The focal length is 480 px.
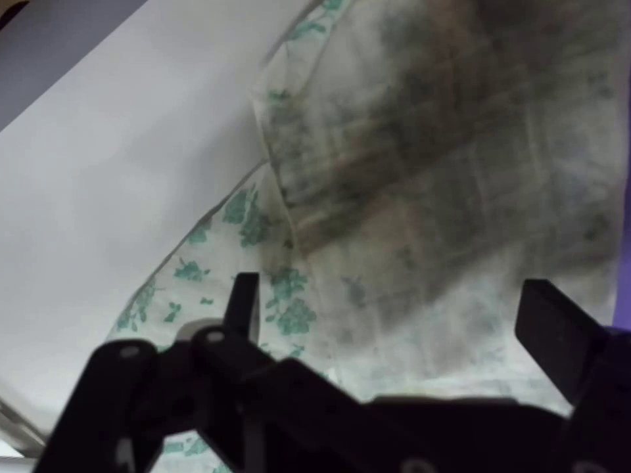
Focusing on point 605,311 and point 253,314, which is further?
point 605,311

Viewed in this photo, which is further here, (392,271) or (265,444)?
(392,271)

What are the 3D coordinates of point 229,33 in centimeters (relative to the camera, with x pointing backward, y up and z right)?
(-17.9, 7.6, -3.2)

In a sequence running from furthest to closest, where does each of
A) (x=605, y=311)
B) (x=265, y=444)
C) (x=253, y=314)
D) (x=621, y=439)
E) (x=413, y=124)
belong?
(x=605, y=311), (x=413, y=124), (x=253, y=314), (x=265, y=444), (x=621, y=439)

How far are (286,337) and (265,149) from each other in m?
0.072

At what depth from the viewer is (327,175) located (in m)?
0.160

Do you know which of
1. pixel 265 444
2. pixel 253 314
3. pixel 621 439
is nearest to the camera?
pixel 621 439

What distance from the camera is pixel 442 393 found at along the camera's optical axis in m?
0.196

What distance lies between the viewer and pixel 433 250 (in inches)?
6.73

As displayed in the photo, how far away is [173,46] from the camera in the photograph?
18.3cm

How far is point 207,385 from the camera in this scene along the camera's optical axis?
11.2 cm

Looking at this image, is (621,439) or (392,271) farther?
(392,271)

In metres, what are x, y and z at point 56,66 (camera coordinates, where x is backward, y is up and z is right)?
(-0.191, 0.068, -0.104)

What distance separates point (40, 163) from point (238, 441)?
0.526 feet

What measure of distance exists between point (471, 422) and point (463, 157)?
0.096 metres

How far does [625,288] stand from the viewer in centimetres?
18.3

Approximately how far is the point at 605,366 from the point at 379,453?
0.058m

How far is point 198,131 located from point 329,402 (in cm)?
13.5

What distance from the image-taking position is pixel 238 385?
9.5 cm

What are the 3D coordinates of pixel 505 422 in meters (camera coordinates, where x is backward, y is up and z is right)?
(-0.092, -0.035, 0.036)

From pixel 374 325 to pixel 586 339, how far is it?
0.070m

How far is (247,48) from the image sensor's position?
0.180 metres

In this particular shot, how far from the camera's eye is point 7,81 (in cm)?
19.6
